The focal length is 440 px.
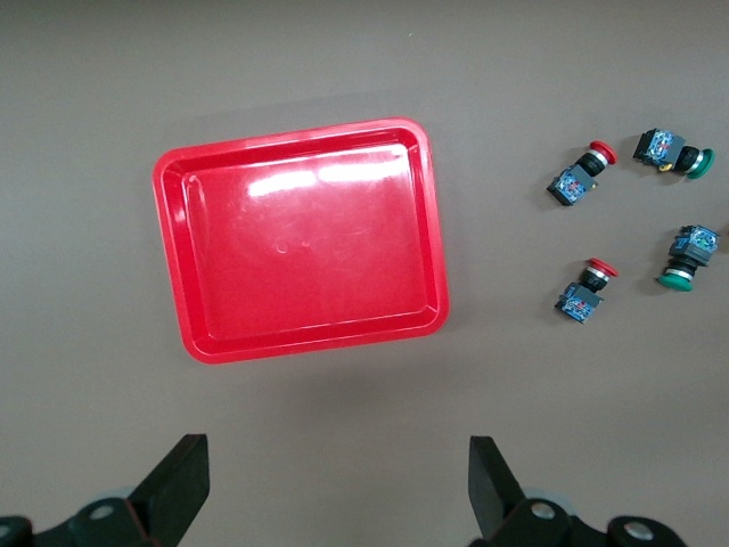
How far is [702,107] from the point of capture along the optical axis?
541 millimetres

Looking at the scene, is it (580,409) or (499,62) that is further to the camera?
(580,409)

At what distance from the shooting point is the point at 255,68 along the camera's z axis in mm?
532

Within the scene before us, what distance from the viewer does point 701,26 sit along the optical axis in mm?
530

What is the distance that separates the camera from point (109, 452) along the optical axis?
1.924ft

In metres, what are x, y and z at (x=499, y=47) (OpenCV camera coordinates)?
(0.160, -0.280, 0.532)

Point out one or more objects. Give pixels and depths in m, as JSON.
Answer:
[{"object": "red tray", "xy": [296, 133], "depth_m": 0.513}]

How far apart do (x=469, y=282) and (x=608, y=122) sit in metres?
0.261

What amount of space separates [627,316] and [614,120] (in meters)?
0.249

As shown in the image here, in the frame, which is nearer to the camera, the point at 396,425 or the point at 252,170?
the point at 252,170

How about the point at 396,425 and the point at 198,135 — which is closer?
the point at 198,135

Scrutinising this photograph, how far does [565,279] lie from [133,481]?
0.633 meters

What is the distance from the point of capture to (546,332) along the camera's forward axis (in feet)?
1.879

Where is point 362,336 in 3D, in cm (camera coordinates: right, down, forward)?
(-0.6, 7.1, 54.2)

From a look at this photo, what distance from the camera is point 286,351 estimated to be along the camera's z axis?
545 mm

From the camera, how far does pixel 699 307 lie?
22.46 inches

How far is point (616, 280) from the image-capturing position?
1.857 ft

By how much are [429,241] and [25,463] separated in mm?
611
